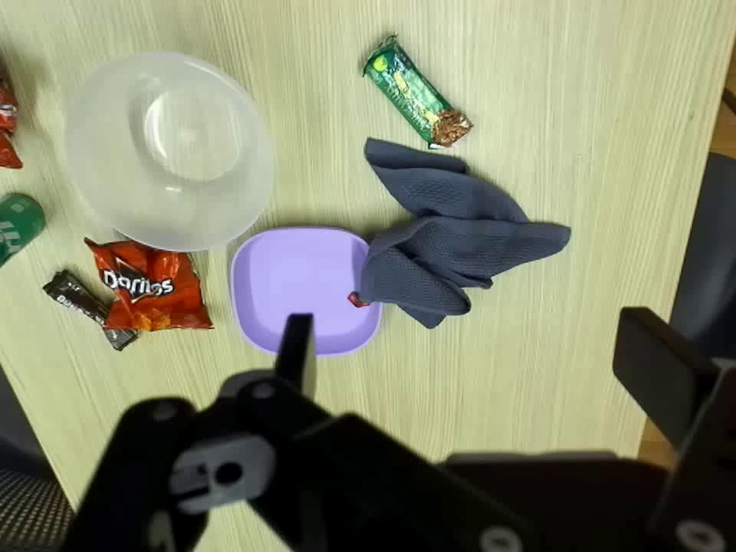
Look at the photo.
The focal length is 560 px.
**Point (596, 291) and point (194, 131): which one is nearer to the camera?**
Point (194, 131)

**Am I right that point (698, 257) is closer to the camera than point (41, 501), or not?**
Yes

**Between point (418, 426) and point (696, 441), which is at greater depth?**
Point (418, 426)

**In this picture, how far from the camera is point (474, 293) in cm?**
72.5 cm

